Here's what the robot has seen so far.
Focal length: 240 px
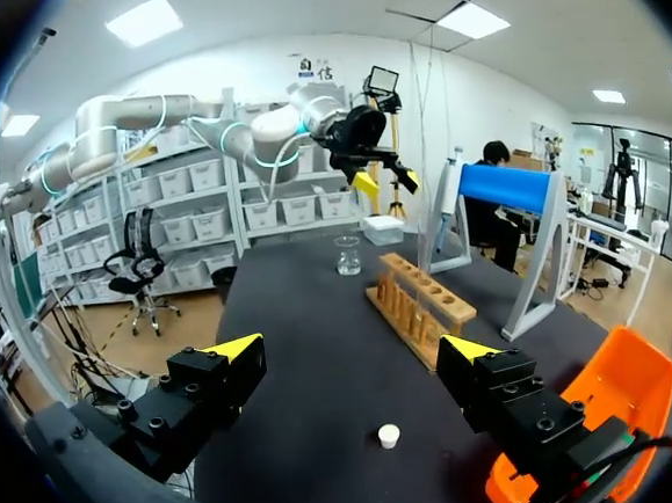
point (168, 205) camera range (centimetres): 206.1
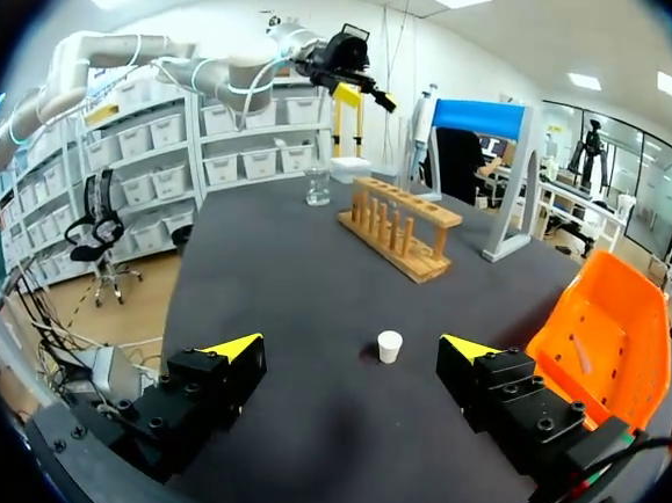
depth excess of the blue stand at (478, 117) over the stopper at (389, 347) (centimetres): 14.9
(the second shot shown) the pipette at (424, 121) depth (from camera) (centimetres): 43.9
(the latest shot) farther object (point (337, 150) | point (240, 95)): point (337, 150)
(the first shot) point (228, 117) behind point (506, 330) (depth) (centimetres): 132.1
